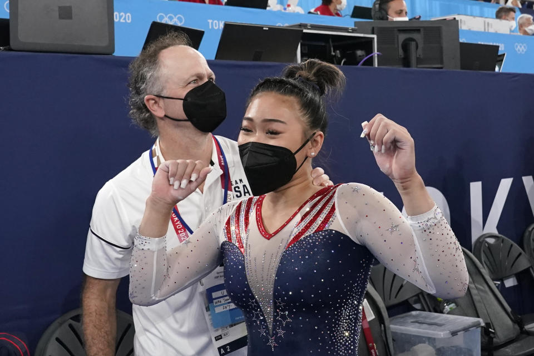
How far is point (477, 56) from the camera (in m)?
5.73
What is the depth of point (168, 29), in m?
3.64
